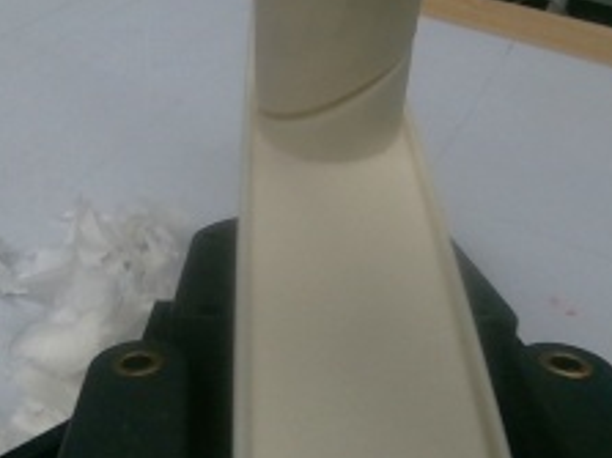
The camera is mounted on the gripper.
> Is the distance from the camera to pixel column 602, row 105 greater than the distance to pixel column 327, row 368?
Yes
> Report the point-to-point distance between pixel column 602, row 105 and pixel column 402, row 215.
My estimate is 25.3 centimetres.
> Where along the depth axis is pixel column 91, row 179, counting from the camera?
23.7 centimetres.
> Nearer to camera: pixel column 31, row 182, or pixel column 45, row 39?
Looks like pixel column 31, row 182.
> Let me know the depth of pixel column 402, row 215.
9.3 centimetres or so.
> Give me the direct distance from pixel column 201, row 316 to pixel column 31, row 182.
Around 18.2 centimetres, point to point.
